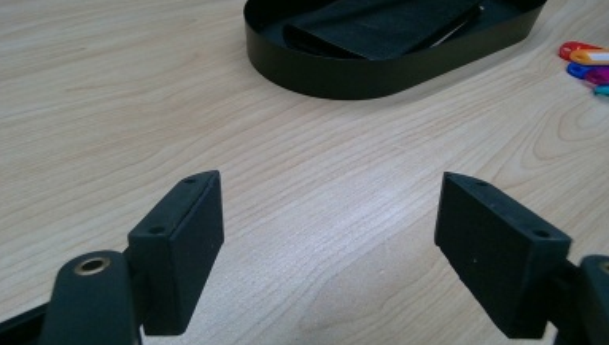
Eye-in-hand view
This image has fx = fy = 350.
Is the point at <364, 185> more remote from the camera than the point at <352, 86>?
no
Is the point at <18, 274> more remote from the camera than the point at <506, 8>?
no
Is the point at <396, 250> more remote from the camera than the point at <385, 107>?
no
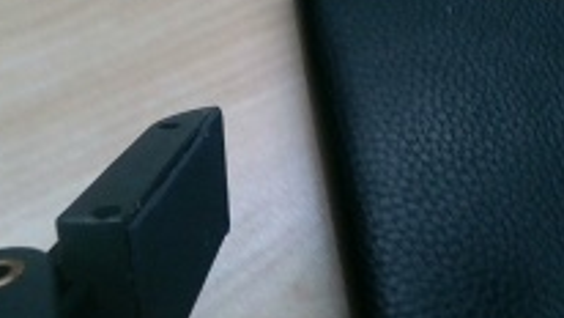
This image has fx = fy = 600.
Is the point at <78, 37> more remote from the camera than the point at <412, 116>?
yes
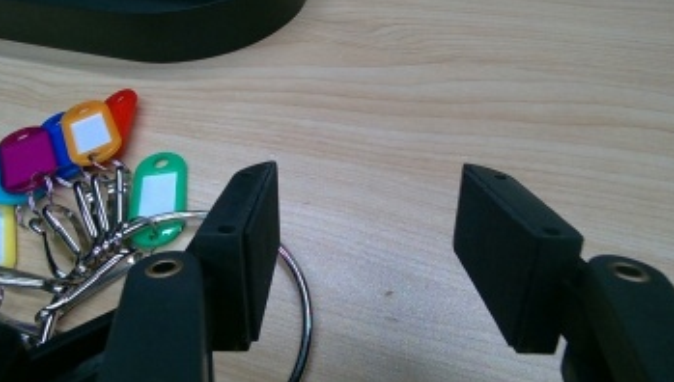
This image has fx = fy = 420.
Is the point at <302, 203> more remote from the camera than the point at <381, 45>?
no
